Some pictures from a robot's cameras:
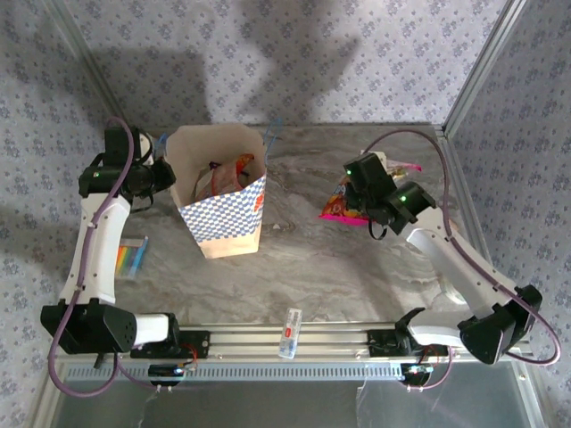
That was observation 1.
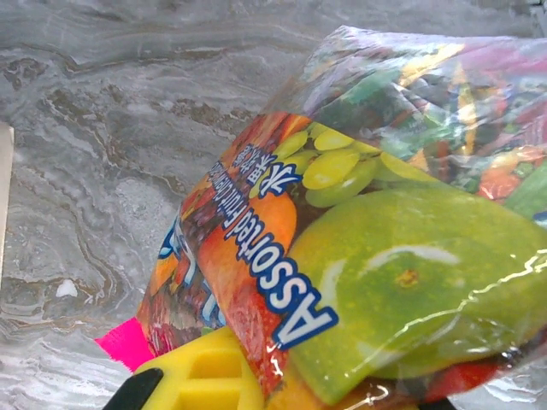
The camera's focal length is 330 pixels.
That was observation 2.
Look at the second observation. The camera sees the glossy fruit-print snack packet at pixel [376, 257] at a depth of 6.5 centimeters.
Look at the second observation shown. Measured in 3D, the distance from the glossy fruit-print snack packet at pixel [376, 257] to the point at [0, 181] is 44.1 centimeters.
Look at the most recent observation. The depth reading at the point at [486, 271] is 5.8 centimeters.
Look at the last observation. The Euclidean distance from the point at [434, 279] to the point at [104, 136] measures 41.8 centimeters.
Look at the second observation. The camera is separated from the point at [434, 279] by 5.9 centimeters.
